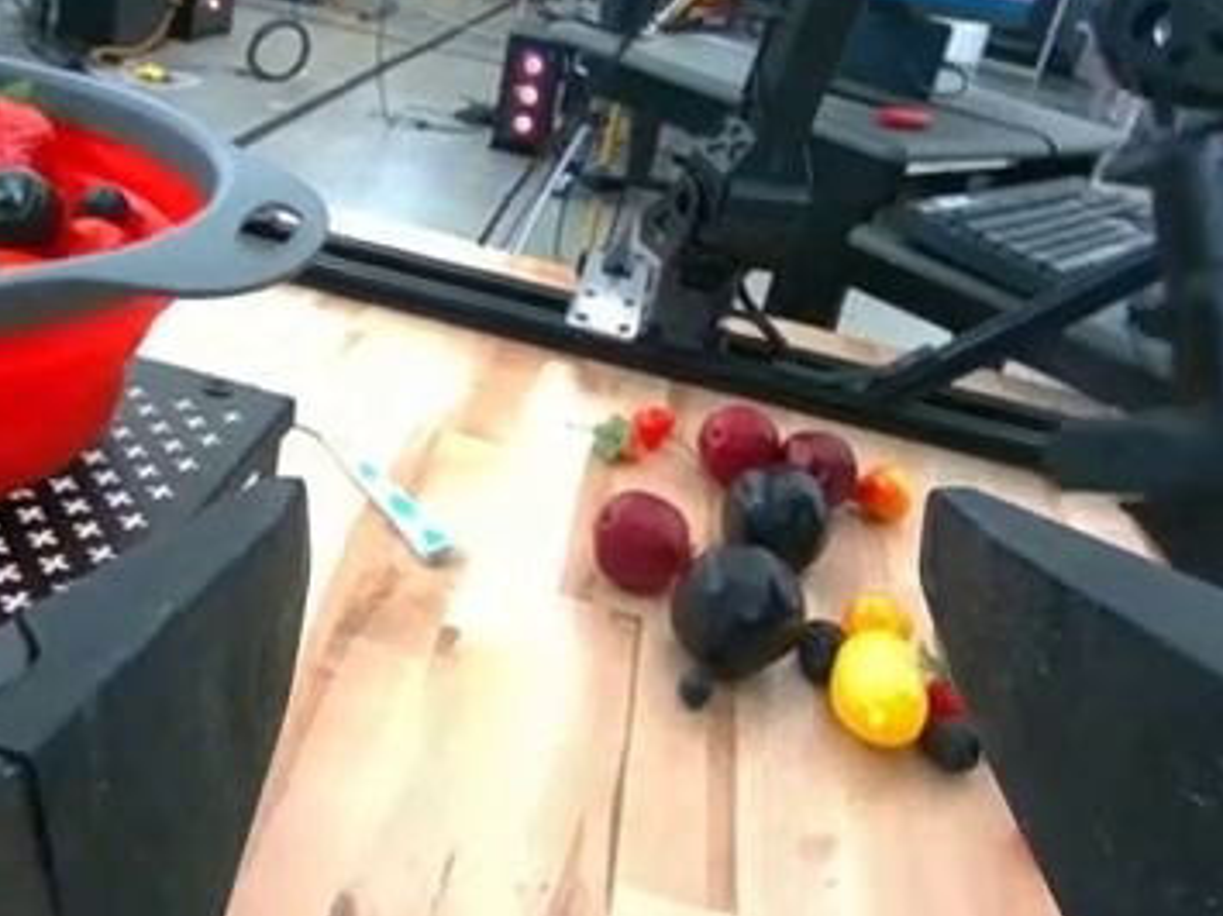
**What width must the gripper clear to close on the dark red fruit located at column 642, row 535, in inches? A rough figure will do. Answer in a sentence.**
The dark red fruit located at column 642, row 535 has a width of 2 inches.

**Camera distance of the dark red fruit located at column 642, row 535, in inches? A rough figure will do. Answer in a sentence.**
The estimated depth of the dark red fruit located at column 642, row 535 from the camera is 21 inches.

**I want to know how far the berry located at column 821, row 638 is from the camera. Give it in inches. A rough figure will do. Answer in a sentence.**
The distance between the lens and the berry located at column 821, row 638 is 20 inches.

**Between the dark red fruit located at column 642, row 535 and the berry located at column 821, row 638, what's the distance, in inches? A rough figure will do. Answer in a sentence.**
The segment joining the dark red fruit located at column 642, row 535 and the berry located at column 821, row 638 has a length of 4 inches.

